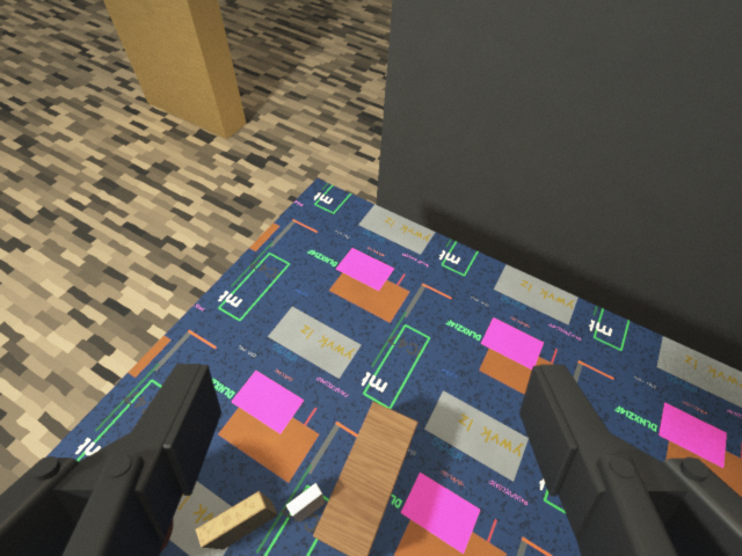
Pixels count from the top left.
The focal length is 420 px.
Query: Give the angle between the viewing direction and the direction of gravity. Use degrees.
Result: 34°
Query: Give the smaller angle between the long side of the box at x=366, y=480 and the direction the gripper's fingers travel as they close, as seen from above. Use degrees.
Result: 66°
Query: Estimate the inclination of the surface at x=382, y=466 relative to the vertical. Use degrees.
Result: 90°
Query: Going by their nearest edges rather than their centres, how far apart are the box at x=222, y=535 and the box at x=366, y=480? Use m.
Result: 0.03m
